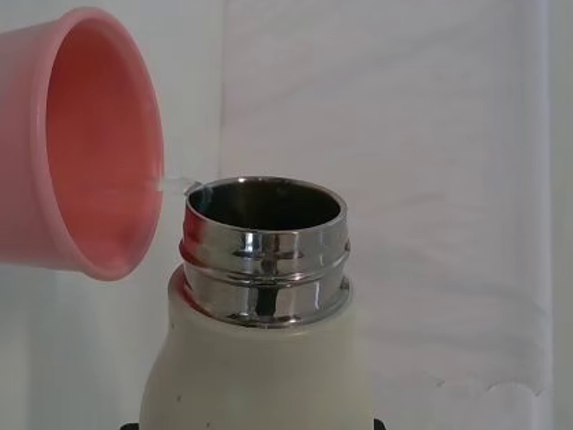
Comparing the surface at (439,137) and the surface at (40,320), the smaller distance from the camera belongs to the surface at (40,320).
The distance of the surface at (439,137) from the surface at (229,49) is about 8.7 inches.
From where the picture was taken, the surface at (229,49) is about 21.7 inches away.
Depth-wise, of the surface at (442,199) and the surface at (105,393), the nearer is the surface at (105,393).
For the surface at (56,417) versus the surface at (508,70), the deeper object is the surface at (508,70).
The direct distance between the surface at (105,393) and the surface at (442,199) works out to 13.0 inches.
